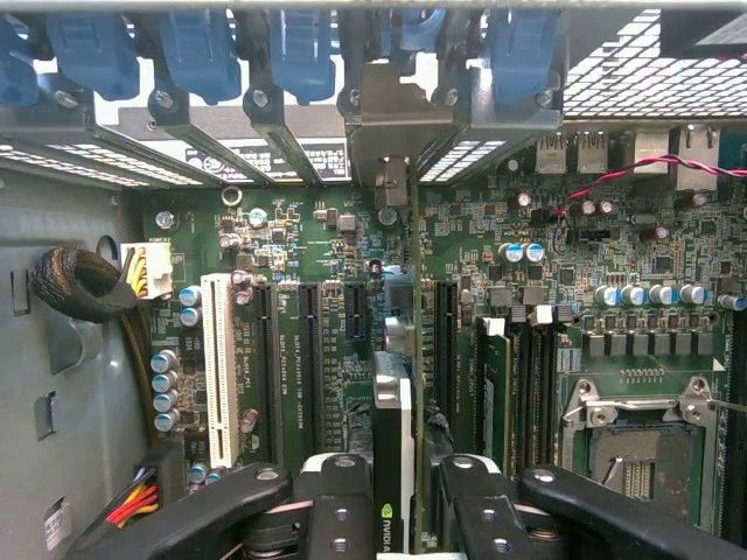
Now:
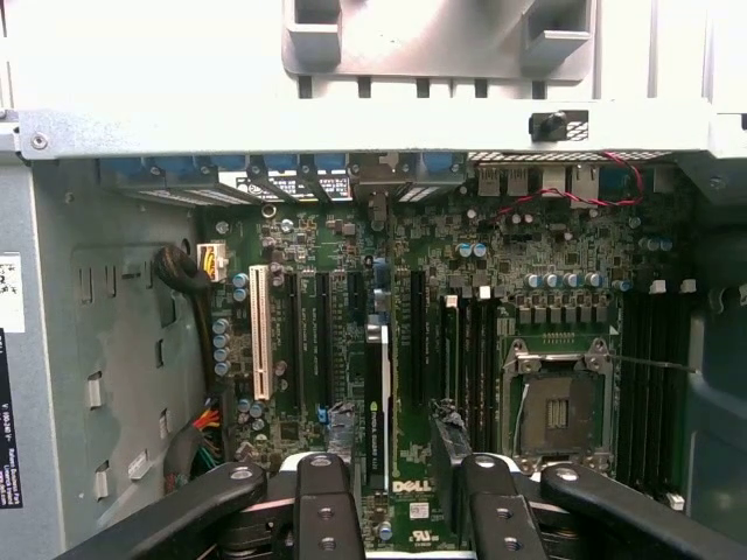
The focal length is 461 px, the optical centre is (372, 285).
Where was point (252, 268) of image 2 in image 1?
[206, 279]
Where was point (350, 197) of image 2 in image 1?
[349, 177]
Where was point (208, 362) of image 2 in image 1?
[148, 410]
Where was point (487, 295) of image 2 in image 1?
[548, 318]
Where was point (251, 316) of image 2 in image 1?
[205, 348]
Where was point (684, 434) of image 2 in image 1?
out of view
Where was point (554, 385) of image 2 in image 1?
[636, 442]
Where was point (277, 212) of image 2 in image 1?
[243, 198]
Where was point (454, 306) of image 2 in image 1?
[500, 333]
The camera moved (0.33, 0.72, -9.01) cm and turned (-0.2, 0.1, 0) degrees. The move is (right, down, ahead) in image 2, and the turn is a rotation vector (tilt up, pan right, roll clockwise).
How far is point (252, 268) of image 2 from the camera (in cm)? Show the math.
Match in image 1: (206, 279)
Lens distortion: small
With the camera's turn undone = (206, 279) rotated by (0.2, -0.1, 0) degrees = (205, 277)
Parallax in x = 205 - 252 = -47 px
Pixels from centre = 205 - 372 = -167 px
Depth = (focal length * move right - pixels from centre * move ahead) / parallax = (461 * 0.33 - (-167) * (-9.01)) / (-47) = (152.13 - 1504.67) / (-47) = -1352.54 / (-47) = 28.8 cm
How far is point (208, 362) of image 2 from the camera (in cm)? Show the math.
Match in image 1: (148, 410)
Lens distortion: small
With the camera's turn undone = (148, 410) rotated by (0.2, -0.1, 0) degrees = (147, 408)
Parallax in x = 147 - 208 = -61 px
Pixels from centre = 147 - 372 = -225 px
Depth = (focal length * move right - pixels from centre * move ahead) / parallax = (461 * 0.33 - (-225) * (-9.01)) / (-61) = (152.13 - 2027.25) / (-61) = -1875.12 / (-61) = 30.7 cm
